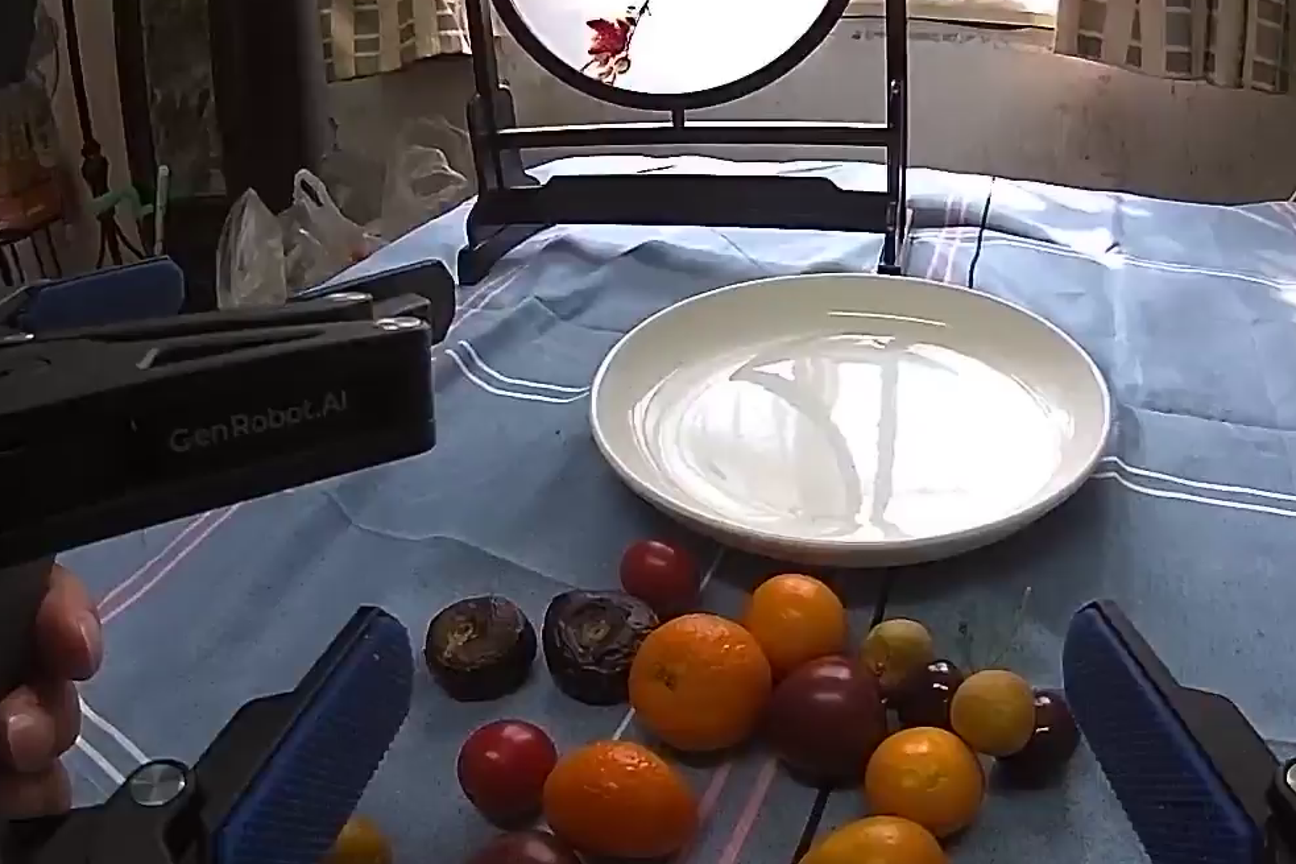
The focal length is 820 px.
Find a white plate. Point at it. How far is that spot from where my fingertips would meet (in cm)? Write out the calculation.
Where the fingertips would meet: at (748, 607), depth ≈ 12.9 cm
White plate: at (836, 421), depth ≈ 41.4 cm
Forward = object depth - fingertip depth = 41.4 - 12.9 = 28.5 cm
Right of the fingertips ≈ 4.7 cm
Down from the fingertips ≈ -1.7 cm
Total distance = sqrt(forward^2 + right^2 + down^2) = sqrt(28.5^2 + 4.7^2 + (-1.7)^2) = 28.9 cm
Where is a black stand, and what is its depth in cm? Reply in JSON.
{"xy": [513, 207], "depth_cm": 67.9}
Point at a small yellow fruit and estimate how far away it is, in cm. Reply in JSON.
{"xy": [997, 707], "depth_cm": 21.4}
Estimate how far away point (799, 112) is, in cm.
127.8
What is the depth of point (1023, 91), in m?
1.148
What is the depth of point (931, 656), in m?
0.260
